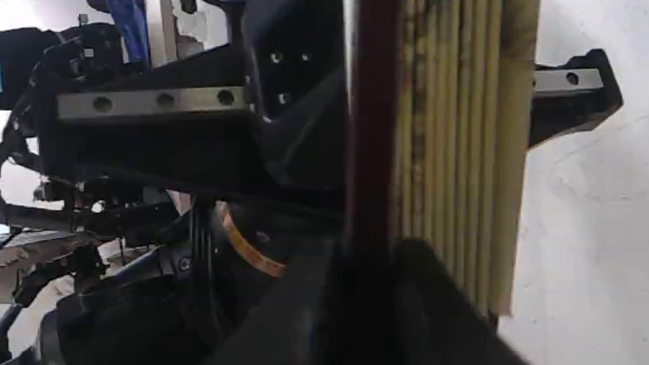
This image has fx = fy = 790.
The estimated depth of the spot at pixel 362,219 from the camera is 107 mm.
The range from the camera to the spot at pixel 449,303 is 93 mm.
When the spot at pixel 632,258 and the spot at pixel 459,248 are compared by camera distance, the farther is the spot at pixel 632,258.
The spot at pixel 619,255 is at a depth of 288 mm.
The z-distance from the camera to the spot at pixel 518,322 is 371 mm.
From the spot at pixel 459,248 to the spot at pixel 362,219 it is 26 mm.
